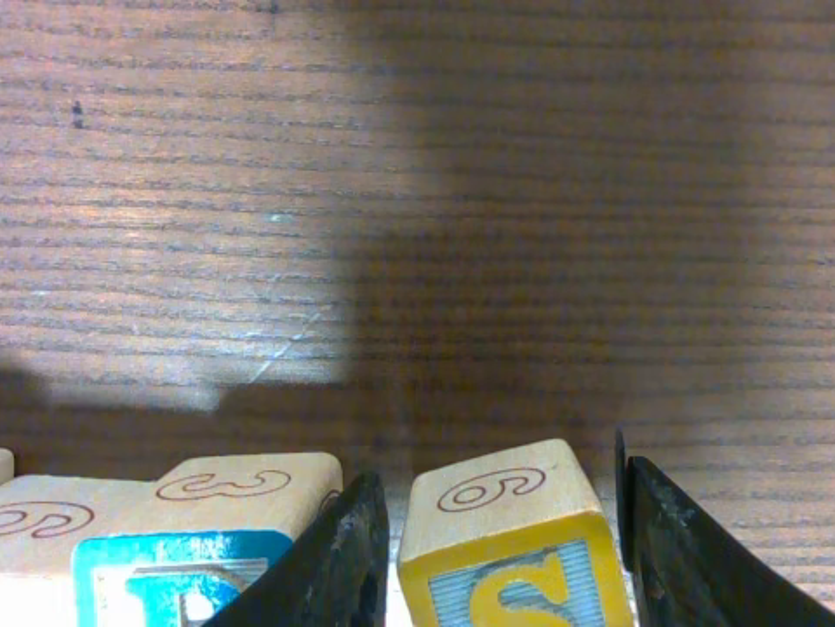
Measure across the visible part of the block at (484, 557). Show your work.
Real size ≈ 2.9 cm
Opposite edges: (399, 577), (609, 528)
Size in the image = sqrt((609 - 399)^2 + (577 - 528)^2) = 216 px
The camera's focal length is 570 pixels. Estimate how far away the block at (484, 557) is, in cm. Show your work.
Distance from the camera = focal length * real size / size in the image = 570 * 2.9 / 216 = 7.7 cm
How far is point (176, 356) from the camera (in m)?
0.101
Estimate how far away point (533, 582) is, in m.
0.076
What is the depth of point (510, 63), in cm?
10.0
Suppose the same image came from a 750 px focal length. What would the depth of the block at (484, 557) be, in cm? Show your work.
Distance from the camera = focal length * real size / size in the image = 750 * 2.9 / 216 = 10.1 cm
